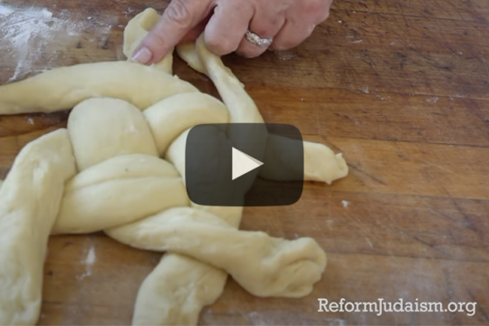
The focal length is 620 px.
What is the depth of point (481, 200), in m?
0.467
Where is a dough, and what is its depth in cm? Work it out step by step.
Position in the image: (225, 248)
Edge pixels: (109, 230), (321, 273)
Span in pixels = √((321 - 109)² + (273 - 230)²) = 216 px
Physical span ≈ 14.0 cm
Depth = focal length × physical span / span in pixels = 620 × 14.0 / 216 = 40.2 cm
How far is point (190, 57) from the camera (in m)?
0.505
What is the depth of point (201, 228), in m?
0.394
